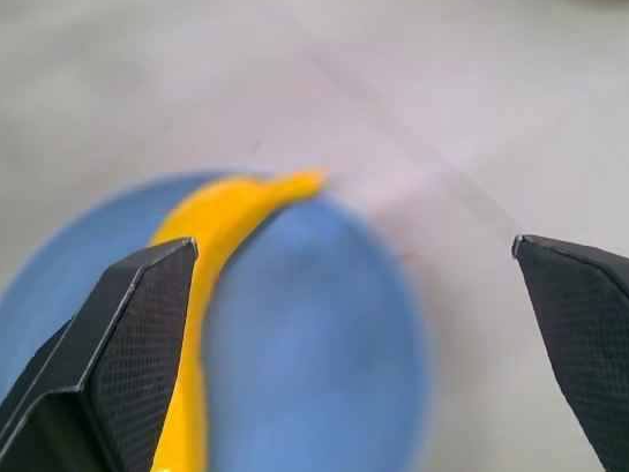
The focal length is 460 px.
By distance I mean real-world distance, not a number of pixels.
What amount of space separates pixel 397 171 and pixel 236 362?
0.163m

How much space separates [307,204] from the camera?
0.861ft

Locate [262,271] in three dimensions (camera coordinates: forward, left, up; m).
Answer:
(0.244, 0.028, -0.019)

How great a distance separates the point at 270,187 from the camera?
25.7cm

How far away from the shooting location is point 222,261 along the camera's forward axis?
0.237 meters

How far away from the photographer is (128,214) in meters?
0.247

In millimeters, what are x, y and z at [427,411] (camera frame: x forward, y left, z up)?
(209, -51, -79)

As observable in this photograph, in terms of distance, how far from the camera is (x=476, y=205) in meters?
0.289

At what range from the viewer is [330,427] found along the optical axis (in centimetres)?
20.2

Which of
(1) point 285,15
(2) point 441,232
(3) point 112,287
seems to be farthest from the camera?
(1) point 285,15

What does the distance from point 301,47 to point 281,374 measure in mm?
275

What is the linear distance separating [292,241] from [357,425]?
98 millimetres

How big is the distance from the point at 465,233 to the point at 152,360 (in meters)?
0.232

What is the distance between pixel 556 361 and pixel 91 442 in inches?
3.25

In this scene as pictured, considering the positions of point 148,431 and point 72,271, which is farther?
point 72,271

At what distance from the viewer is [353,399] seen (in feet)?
0.682

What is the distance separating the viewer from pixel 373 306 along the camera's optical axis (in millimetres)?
228

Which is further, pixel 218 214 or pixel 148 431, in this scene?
pixel 218 214

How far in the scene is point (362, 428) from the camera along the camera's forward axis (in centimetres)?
20.0

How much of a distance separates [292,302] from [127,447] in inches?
6.74

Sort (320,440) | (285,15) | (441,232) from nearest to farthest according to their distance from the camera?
(320,440) < (441,232) < (285,15)

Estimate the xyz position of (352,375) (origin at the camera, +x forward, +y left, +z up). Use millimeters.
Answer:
(214, -17, -65)

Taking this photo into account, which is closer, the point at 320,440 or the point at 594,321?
the point at 594,321
